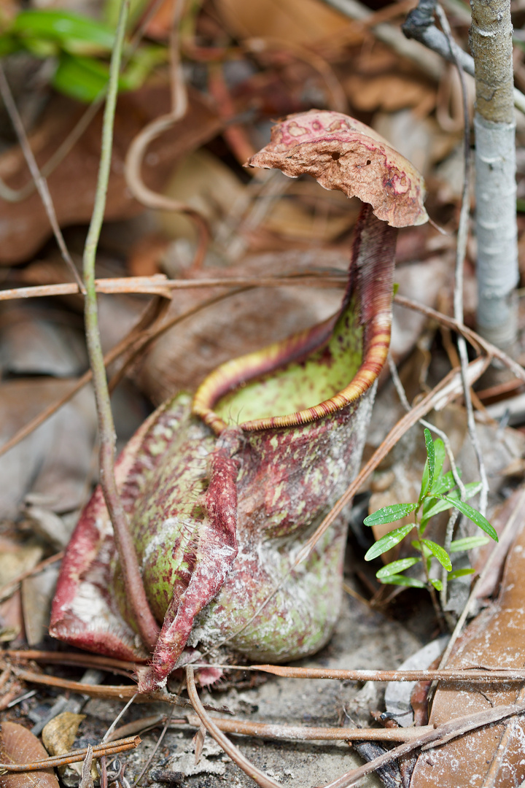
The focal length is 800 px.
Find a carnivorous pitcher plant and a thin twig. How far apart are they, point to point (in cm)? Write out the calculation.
Carnivorous pitcher plant: at (251, 453), depth ≈ 16.7 cm
Thin twig: at (459, 259), depth ≈ 18.7 cm
Gap in the image plane ≈ 6.5 cm
Depth gap = 18.7 - 16.7 = 2.0 cm
Total distance = sqrt(gap in the image plane^2 + depth gap^2) = sqrt(6.5^2 + 2.0^2) = 6.8 cm
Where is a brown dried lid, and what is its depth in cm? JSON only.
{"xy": [346, 163], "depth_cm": 15.4}
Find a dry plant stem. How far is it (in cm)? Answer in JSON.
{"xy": [278, 730], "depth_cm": 15.1}
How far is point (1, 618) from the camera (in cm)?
19.0
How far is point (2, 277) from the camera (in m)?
0.277
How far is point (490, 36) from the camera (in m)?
0.157
